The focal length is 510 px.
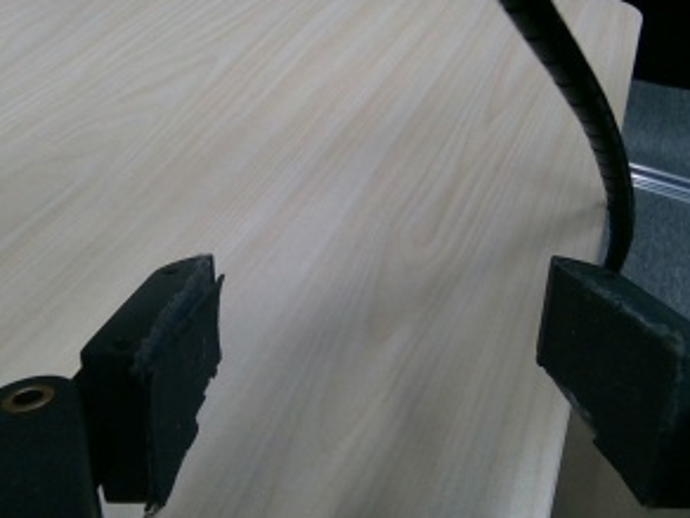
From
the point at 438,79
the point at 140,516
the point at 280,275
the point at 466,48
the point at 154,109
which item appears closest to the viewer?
the point at 140,516

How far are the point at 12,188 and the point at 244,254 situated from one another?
11.9 centimetres

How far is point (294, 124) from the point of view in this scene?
272 millimetres

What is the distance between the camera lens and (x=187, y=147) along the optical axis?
10.13 inches

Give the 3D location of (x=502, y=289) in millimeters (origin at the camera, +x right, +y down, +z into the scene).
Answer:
(62, 12, 205)

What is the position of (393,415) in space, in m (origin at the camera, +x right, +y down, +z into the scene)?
(0.016, 0.052, 0.170)

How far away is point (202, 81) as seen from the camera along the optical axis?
11.69 inches

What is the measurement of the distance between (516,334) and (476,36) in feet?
0.759

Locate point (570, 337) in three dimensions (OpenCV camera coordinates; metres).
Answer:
(0.041, 0.014, 0.093)

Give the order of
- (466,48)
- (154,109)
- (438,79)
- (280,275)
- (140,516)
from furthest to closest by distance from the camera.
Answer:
1. (466,48)
2. (438,79)
3. (154,109)
4. (280,275)
5. (140,516)

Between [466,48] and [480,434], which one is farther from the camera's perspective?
[466,48]

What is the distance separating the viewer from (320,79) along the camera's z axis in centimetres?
30.1

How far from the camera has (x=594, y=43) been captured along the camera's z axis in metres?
0.340

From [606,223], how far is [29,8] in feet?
1.292

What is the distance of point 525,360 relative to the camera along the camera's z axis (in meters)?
0.184

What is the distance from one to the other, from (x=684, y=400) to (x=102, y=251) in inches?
8.09

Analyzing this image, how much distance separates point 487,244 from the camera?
22.0 cm

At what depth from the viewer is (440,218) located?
9.03 inches

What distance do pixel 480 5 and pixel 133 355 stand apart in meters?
0.384

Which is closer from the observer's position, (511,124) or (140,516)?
(140,516)

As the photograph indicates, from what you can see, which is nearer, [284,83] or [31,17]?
[284,83]

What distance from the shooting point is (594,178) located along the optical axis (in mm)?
250

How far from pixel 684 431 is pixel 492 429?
0.102m
